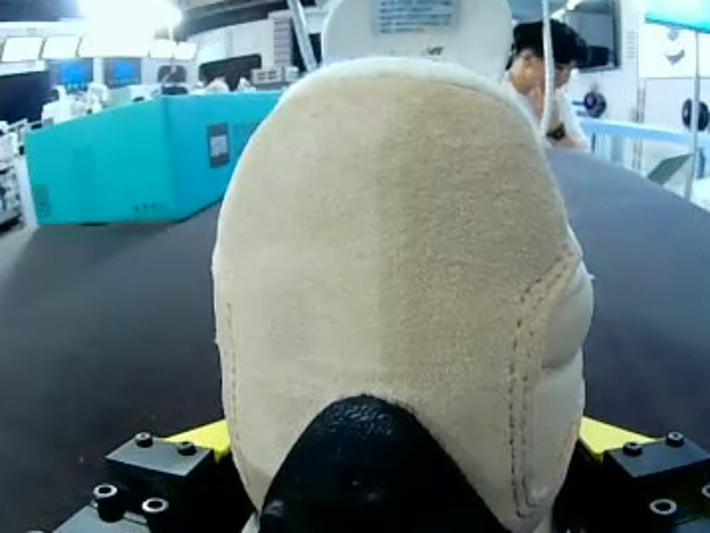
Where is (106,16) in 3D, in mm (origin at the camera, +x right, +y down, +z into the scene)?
(-3867, -3605, 4619)

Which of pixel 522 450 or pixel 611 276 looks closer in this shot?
pixel 522 450

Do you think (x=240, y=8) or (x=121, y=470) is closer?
(x=121, y=470)

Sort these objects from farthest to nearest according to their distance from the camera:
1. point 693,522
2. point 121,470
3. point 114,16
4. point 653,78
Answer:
point 114,16 > point 653,78 > point 121,470 > point 693,522

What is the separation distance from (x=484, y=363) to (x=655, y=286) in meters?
0.250

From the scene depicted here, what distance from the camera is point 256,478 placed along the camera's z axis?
7.9 centimetres

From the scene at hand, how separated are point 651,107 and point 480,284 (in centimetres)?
511.2

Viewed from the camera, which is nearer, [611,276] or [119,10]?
[611,276]

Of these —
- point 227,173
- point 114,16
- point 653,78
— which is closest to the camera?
point 227,173

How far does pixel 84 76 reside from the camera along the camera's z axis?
15.417ft

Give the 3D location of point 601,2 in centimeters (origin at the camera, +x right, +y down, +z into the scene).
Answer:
(311.7, -350.7, 399.6)

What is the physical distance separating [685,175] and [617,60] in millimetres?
4401

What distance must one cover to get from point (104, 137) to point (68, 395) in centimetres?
36.3

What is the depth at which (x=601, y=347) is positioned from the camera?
0.182 m

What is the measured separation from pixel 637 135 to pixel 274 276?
2.212 m

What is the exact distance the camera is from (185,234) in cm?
40.0

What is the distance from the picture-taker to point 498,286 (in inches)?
2.52

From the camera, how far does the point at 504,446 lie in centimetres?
6.4

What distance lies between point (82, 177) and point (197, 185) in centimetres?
16.7

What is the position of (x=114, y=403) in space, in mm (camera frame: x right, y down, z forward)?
(-116, 64, 167)

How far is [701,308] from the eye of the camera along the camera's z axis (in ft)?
0.655

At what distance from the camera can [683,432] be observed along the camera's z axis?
0.390ft

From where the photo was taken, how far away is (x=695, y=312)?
0.197 metres
